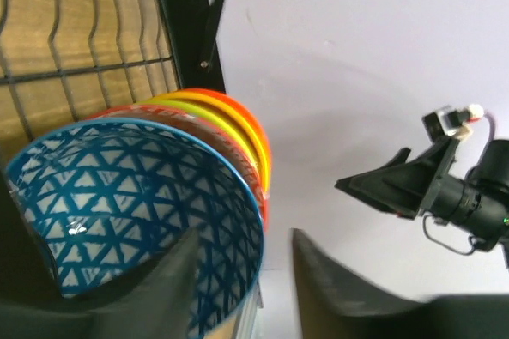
In the camera image, which side of the black bar at pixel (x=8, y=79) is the gripper on: left or right?
Answer: Right.
Does the blue bowl at pixel (x=108, y=188) have to be pushed rightward to align with the gripper, assuming the gripper remains in place? (Y/N)
Answer: Y.
Take the blue bowl at pixel (x=108, y=188) as the reference point: in the frame, is the black bar at pixel (x=8, y=79) up or down from it?
Answer: Up.
